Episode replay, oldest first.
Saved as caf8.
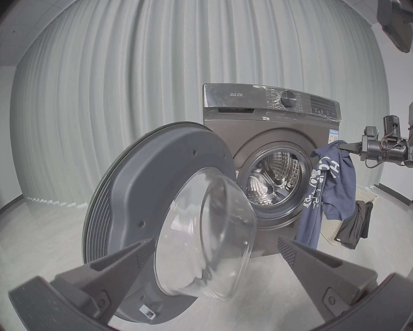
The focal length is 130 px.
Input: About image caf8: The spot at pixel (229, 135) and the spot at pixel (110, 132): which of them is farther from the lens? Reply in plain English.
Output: Depth comparison of the spot at pixel (229, 135) and the spot at pixel (110, 132): the farther is the spot at pixel (110, 132).
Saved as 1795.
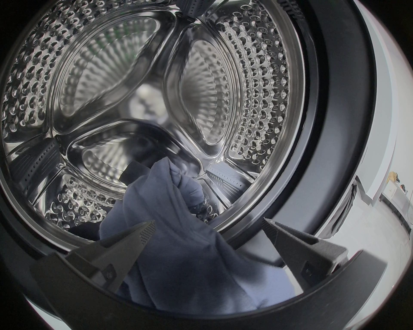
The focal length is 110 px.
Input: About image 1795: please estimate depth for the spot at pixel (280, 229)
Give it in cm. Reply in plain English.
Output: Along the camera's viewing axis, the spot at pixel (280, 229) is 6.4 cm out.
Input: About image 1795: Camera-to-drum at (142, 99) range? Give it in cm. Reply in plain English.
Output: The camera's distance to the drum at (142, 99) comes out to 18.6 cm.
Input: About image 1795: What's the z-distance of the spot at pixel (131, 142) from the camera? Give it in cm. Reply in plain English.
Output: Along the camera's viewing axis, the spot at pixel (131, 142) is 22.3 cm out.
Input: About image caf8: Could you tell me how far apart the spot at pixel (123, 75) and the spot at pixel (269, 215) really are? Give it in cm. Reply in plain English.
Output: From the spot at pixel (123, 75) to the spot at pixel (269, 215) it is 130.3 cm.
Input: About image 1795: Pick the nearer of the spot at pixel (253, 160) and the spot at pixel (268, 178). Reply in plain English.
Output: Between the spot at pixel (253, 160) and the spot at pixel (268, 178), the one more in the foreground is the spot at pixel (268, 178).
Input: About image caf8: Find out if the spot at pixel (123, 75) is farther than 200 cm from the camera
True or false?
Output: False.
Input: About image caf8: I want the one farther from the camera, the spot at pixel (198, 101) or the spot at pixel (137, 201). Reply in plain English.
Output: Between the spot at pixel (198, 101) and the spot at pixel (137, 201), the greater distance from the camera belongs to the spot at pixel (198, 101).
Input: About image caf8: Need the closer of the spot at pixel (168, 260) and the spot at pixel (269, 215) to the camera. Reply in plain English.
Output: Weighing the spot at pixel (168, 260) against the spot at pixel (269, 215) for camera distance, the nearer is the spot at pixel (168, 260).
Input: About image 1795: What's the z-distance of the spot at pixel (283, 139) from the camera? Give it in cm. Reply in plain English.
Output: Measured from the camera, the spot at pixel (283, 139) is 12.2 cm away.
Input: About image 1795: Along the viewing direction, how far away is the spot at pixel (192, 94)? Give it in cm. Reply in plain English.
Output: In camera coordinates, the spot at pixel (192, 94) has a depth of 24.5 cm.
